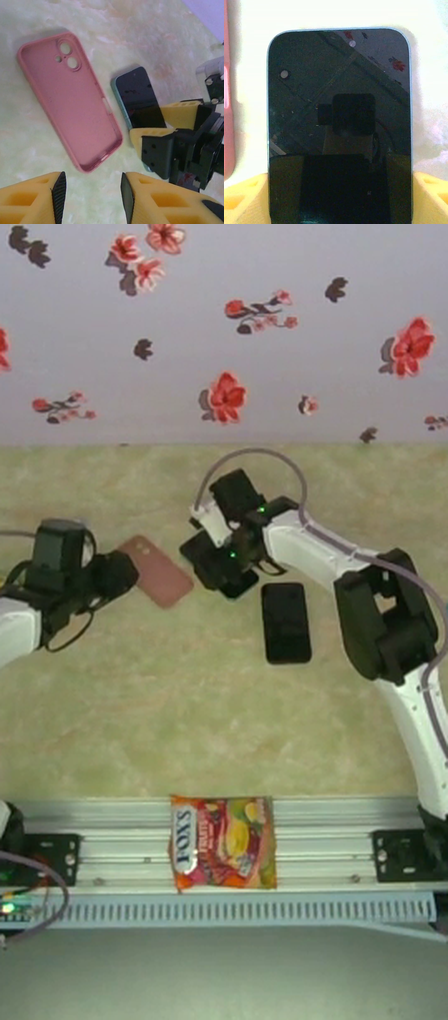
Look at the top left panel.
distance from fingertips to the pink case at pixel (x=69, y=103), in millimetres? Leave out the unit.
121
